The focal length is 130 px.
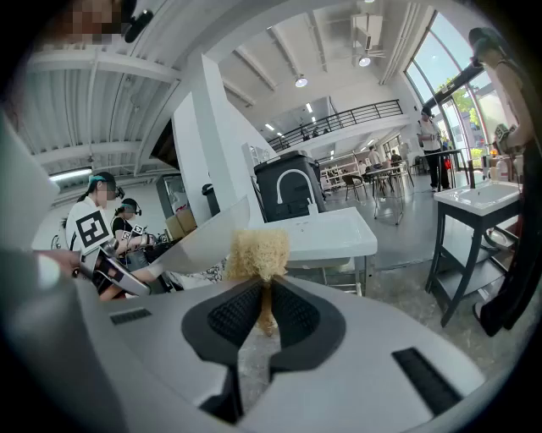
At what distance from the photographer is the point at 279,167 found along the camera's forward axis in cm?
110.8

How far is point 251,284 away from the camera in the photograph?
90 millimetres

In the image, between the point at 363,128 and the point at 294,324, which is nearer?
the point at 294,324

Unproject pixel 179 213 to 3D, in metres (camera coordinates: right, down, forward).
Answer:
(-1.152, 0.002, 1.438)

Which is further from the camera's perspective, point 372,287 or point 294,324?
point 372,287

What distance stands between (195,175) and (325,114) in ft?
21.719

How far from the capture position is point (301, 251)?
483mm

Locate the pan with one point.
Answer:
(199,238)

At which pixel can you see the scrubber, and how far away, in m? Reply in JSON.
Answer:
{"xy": [255, 253], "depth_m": 0.106}

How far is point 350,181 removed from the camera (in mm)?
2948

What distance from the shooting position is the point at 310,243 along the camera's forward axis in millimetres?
517

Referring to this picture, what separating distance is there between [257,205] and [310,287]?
100.4 centimetres

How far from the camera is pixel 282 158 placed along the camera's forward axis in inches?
40.52

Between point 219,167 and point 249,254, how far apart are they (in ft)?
2.997

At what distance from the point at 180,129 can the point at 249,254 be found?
7.288ft

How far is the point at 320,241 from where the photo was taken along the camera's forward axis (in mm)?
501

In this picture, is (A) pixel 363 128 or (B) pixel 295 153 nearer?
(B) pixel 295 153

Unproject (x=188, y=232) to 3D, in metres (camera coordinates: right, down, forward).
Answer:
(-1.062, 0.256, 1.490)

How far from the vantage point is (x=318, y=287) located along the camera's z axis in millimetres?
78
